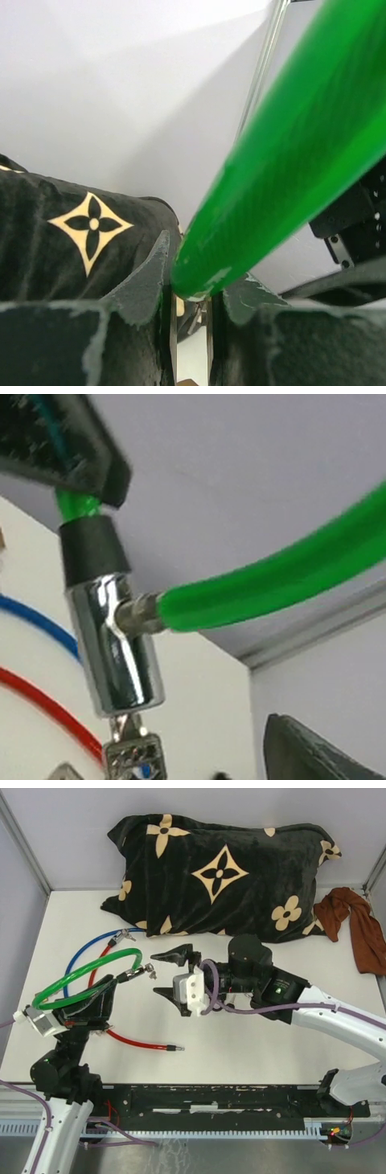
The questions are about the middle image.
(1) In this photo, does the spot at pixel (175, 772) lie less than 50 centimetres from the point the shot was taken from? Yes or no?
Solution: no
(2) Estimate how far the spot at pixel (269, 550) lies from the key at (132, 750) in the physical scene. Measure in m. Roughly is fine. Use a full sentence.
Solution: distance from the key at (132, 750) to the spot at pixel (269, 550) is roughly 0.65 metres
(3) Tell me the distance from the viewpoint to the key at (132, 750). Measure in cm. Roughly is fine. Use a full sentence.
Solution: Along the camera's viewing axis, the key at (132, 750) is 18 centimetres out.
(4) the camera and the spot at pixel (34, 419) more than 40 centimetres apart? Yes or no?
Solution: no
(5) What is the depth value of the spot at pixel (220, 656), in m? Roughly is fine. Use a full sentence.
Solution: The spot at pixel (220, 656) sits 0.89 metres from the camera.
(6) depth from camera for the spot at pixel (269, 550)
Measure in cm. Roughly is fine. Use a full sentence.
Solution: In camera coordinates, the spot at pixel (269, 550) has a depth of 82 centimetres.
